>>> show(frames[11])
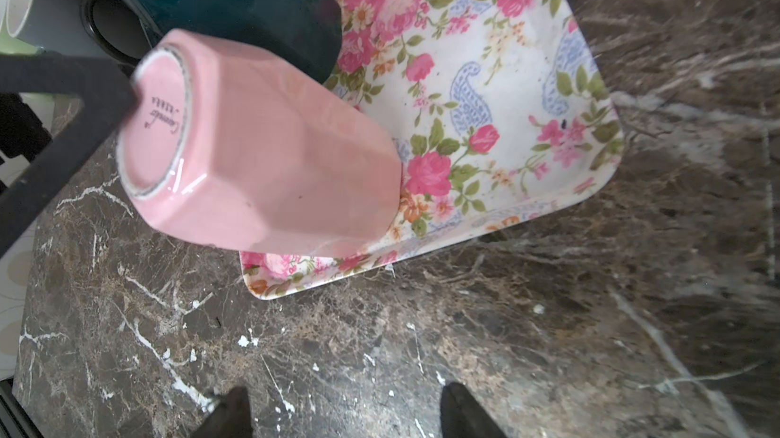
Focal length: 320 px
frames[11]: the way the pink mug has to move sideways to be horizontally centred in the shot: right.
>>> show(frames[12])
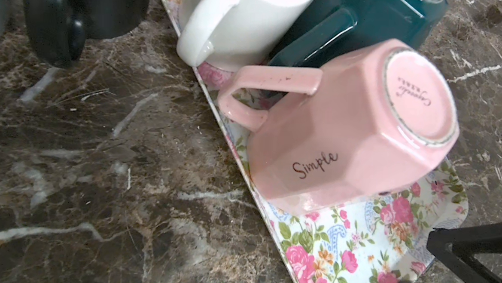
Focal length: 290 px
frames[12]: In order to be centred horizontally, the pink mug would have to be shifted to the left.
